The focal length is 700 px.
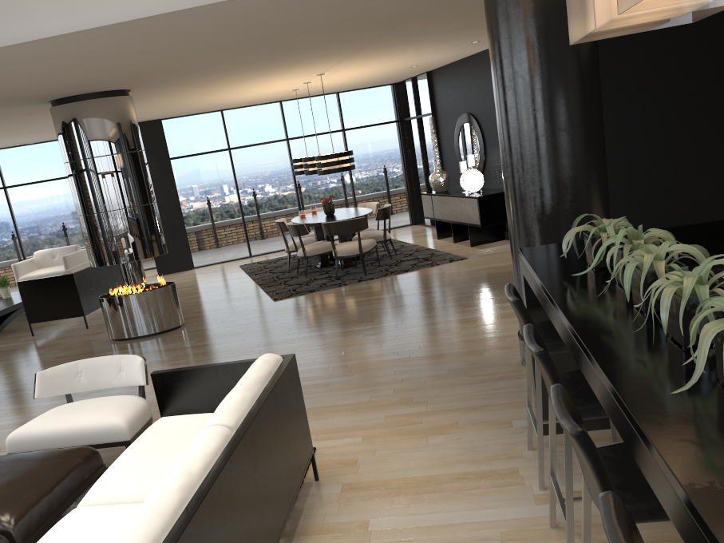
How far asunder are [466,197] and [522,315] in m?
7.29

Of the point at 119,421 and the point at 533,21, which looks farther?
the point at 533,21

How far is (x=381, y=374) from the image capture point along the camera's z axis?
5477 mm

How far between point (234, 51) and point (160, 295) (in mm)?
3015

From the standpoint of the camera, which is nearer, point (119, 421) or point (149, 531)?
point (149, 531)

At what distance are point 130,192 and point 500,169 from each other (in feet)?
17.6

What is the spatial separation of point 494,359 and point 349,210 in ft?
20.1

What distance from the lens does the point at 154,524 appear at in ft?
6.65

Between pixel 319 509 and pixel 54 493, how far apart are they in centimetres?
129

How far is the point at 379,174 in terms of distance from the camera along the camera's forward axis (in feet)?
45.9

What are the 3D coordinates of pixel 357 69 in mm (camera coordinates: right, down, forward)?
(-68, -2777, 9956)

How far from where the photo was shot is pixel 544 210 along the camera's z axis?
478cm

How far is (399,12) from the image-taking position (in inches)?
235

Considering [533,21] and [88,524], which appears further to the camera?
[533,21]

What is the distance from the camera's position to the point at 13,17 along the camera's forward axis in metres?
4.61

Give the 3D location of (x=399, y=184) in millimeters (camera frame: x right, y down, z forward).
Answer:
(741, -1702, 14129)

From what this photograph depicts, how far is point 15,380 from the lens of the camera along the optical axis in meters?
7.14

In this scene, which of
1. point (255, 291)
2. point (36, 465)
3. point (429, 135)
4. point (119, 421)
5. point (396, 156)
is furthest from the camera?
point (396, 156)

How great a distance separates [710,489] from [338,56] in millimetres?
7536

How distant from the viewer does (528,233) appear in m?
4.85

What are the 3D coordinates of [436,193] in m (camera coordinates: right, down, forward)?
(1.21, -1.26, 11.61)

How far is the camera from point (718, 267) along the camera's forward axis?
2.81 meters

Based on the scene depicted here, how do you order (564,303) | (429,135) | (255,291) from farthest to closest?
(429,135) > (255,291) > (564,303)
